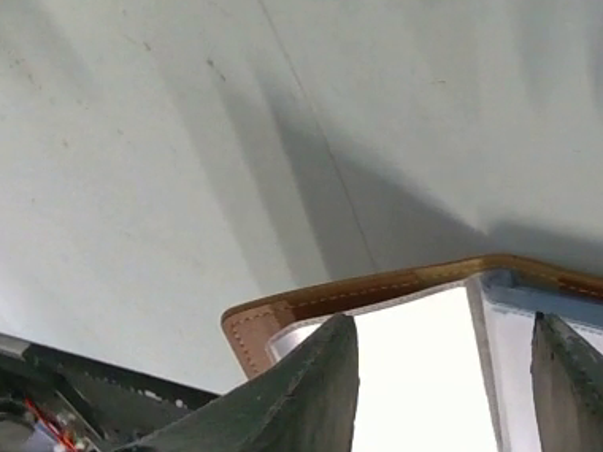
Okay, the point at [505, 65] versus the point at [357, 110]: which one's closer to the camera?
Answer:
The point at [505, 65].
Along the viewing direction, how far away is the point at [376, 356]?
Answer:
Around 0.202 meters.
Next, the distance between the point at [178, 367] and the point at [370, 297].
Answer:
Around 0.215 meters.
How much distance separates the camera from the point at [178, 367]?
Answer:
Around 0.388 meters.
How far is the point at [595, 49] from where the picture was taken?
Answer:
Around 0.133 meters.
So which is further, the point at [370, 297] or the point at [30, 181]?
Answer:
The point at [30, 181].
Could you work out the distance between the point at [505, 65] and the point at [30, 181]?
Answer:
Around 0.250 meters.
